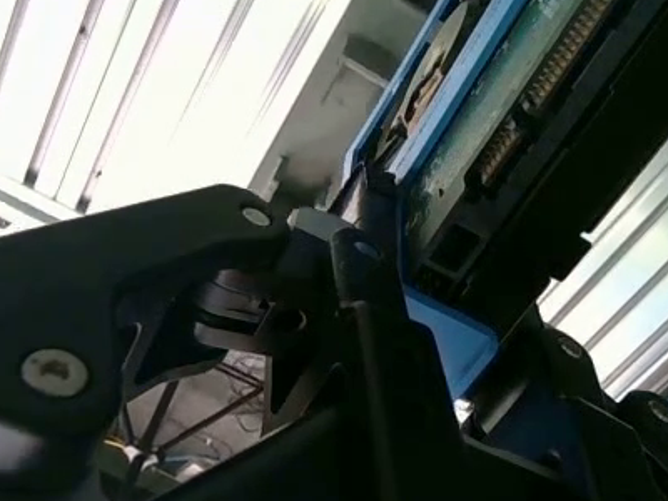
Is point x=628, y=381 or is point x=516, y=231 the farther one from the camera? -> Point x=628, y=381.
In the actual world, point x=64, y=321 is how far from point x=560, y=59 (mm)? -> 86 mm.
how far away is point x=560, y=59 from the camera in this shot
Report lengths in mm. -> 110 mm.
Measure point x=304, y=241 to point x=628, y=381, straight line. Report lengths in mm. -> 511 mm.
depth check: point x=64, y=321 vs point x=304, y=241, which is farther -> Point x=304, y=241.
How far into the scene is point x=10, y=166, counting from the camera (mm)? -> 503 mm.
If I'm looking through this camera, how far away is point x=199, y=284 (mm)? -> 107 mm.
